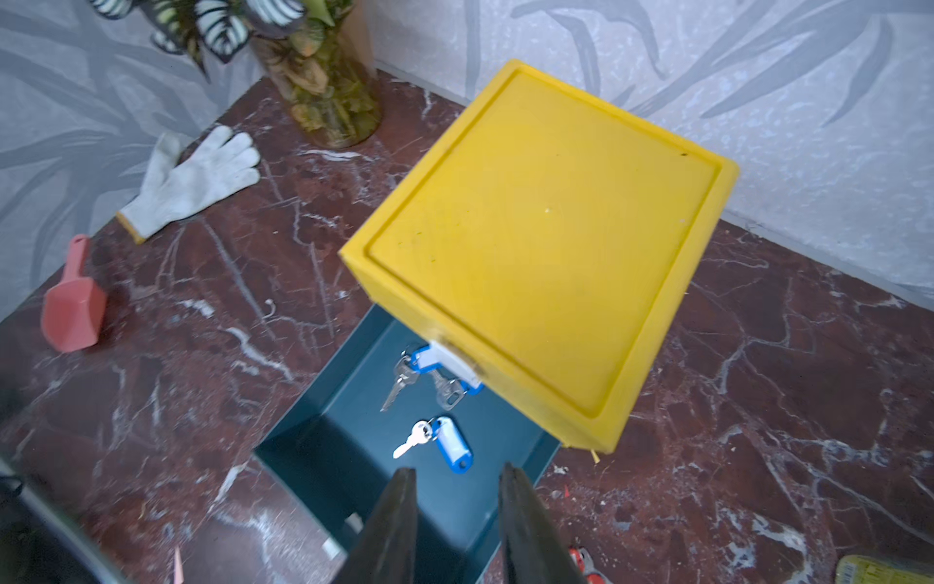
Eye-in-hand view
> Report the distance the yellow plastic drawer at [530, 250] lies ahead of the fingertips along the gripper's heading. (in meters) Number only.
0.134
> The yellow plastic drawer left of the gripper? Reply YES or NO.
NO
